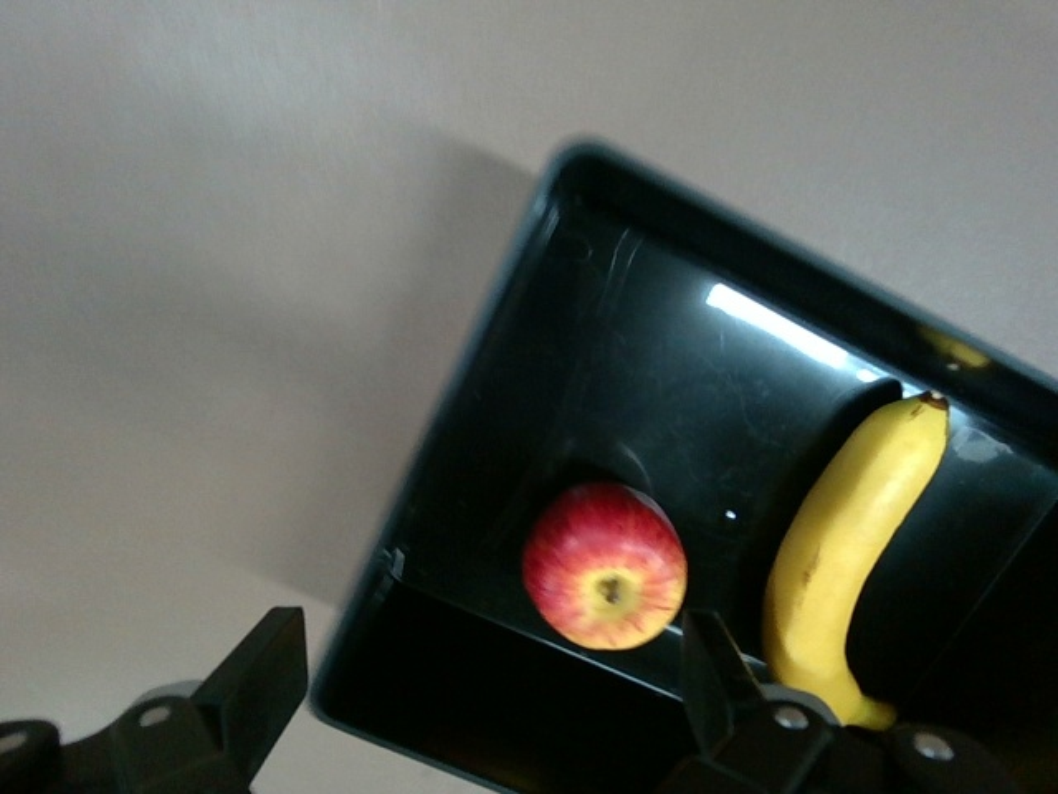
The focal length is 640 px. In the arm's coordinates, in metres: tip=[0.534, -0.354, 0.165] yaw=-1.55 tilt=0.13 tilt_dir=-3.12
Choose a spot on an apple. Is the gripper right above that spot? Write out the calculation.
Apple: at (604, 561)
Going straight down, the gripper lands at: (513, 454)
Error right in the image: about 0.039 m
Error up in the image: about -0.028 m
Image right, in the arm's axes = (cos(yaw), sin(yaw)) = (cos(-1.55), sin(-1.55)) = (0.021, -1.000)
Image up, in the arm's axes = (-sin(yaw), cos(yaw)) = (1.000, 0.021)
Move = error right * image right + error up * image up = 0.039 * (0.021, -1.000) + (-0.028) * (1.000, 0.021) = (-0.027, -0.040) m
New position = tip + move = (0.534, -0.354) + (-0.027, -0.040) = (0.507, -0.394) m
Distance to move = sqrt((-0.027)^2 + (-0.040)^2) = 0.048 m
Lined up (within 0.02 m)? 0.048 >= 0.02, so no
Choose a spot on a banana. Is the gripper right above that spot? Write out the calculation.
Banana: at (876, 478)
Going straight down, the gripper lands at: (513, 454)
Error right in the image: about 0.168 m
Error up in the image: about -0.003 m
Image right, in the arm's axes = (cos(yaw), sin(yaw)) = (cos(-1.55), sin(-1.55)) = (0.021, -1.000)
Image up, in the arm's axes = (-sin(yaw), cos(yaw)) = (1.000, 0.021)
Move = error right * image right + error up * image up = 0.168 * (0.021, -1.000) + (-0.003) * (1.000, 0.021) = (0.001, -0.168) m
New position = tip + move = (0.534, -0.354) + (0.001, -0.168) = (0.535, -0.522) m
Distance to move = sqrt(0.001^2 + (-0.168)^2) = 0.168 m
Lined up (within 0.02 m)? 0.168 >= 0.02, so no
